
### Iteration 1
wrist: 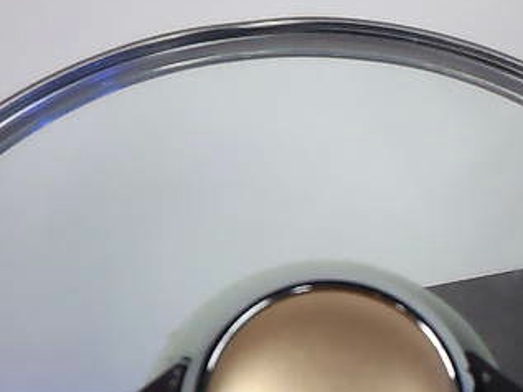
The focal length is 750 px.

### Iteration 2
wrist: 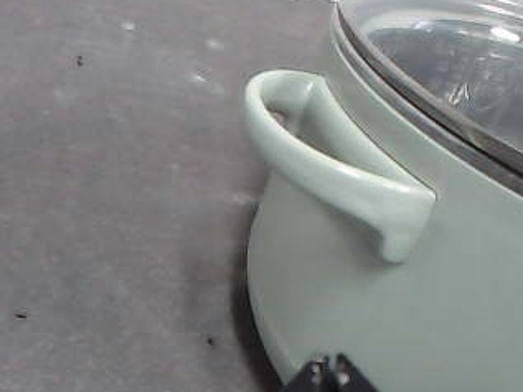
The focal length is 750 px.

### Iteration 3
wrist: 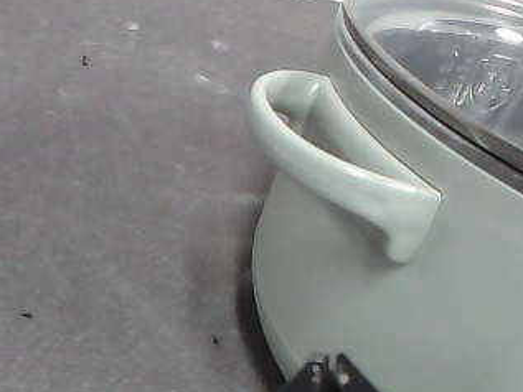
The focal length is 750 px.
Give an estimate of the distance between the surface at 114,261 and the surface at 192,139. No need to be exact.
I'd say 13 cm.

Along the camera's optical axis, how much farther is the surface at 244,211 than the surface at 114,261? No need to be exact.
6 cm behind.

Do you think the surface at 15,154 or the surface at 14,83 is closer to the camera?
The surface at 15,154, it seems.

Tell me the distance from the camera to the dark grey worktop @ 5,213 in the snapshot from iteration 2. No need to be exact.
The depth is 35 cm.

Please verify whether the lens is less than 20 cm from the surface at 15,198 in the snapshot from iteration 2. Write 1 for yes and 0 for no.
0

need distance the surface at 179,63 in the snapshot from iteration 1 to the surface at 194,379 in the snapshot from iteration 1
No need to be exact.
9 cm or so.

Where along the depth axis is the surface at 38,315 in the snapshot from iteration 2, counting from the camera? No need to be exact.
I'd estimate 31 cm.

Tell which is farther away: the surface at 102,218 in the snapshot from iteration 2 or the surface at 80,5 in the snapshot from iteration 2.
The surface at 80,5 in the snapshot from iteration 2 sits farther back.

